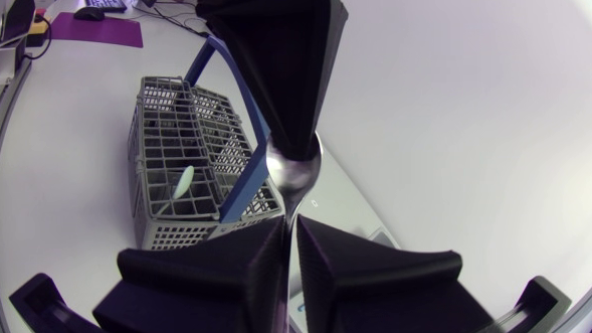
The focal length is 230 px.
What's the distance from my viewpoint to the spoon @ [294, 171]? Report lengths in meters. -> 0.110 meters
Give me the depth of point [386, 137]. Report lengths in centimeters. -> 67.8 centimeters
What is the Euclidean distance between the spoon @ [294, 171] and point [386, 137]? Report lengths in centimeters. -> 64.3 centimeters
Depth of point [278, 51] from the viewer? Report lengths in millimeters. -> 80 millimeters
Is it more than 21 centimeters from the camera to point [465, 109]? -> Yes
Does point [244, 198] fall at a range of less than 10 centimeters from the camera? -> No
